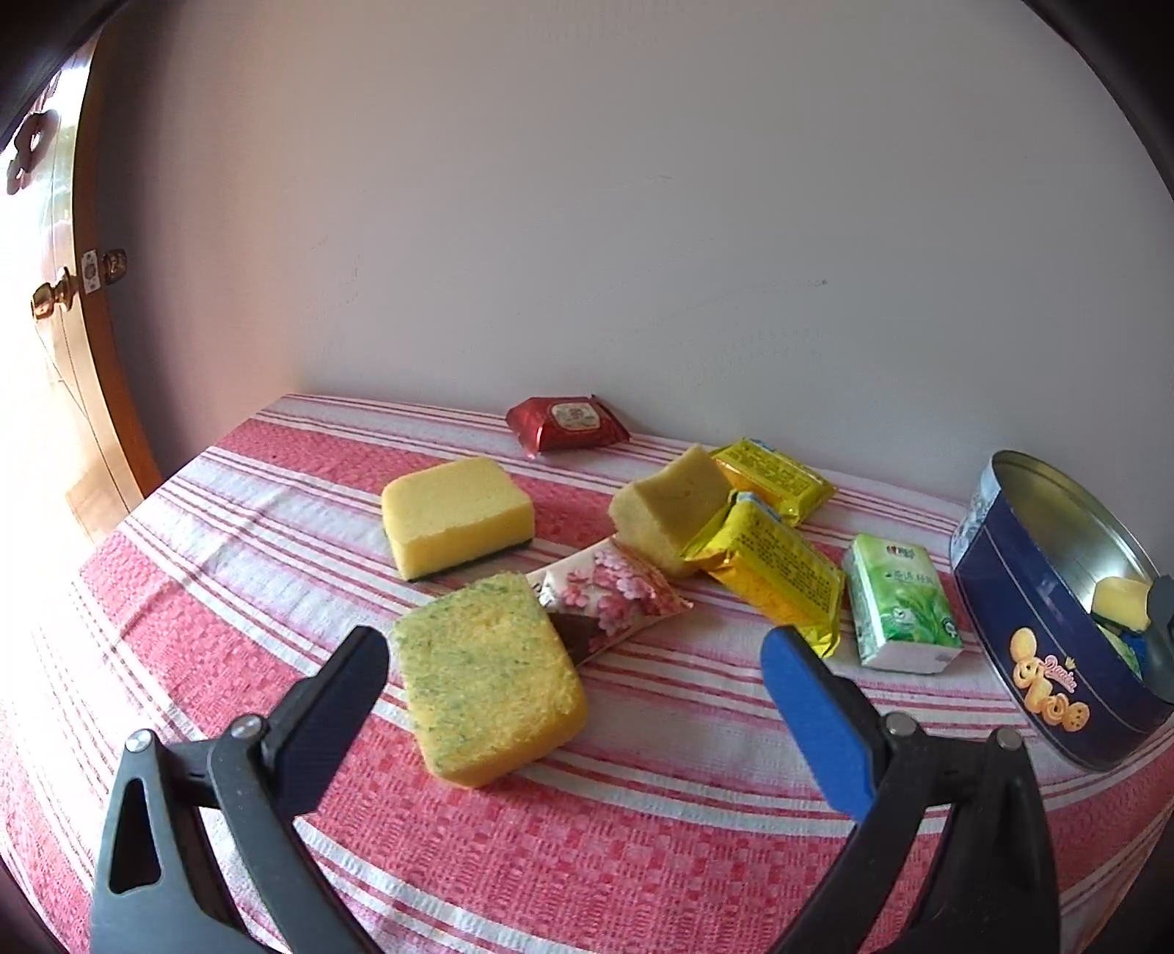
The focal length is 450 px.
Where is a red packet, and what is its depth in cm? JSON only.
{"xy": [544, 425], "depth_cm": 28.6}
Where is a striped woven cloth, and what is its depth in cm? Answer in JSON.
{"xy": [682, 826], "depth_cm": 11.9}
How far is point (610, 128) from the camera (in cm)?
22.6
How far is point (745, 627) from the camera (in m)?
0.192
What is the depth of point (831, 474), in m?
0.307
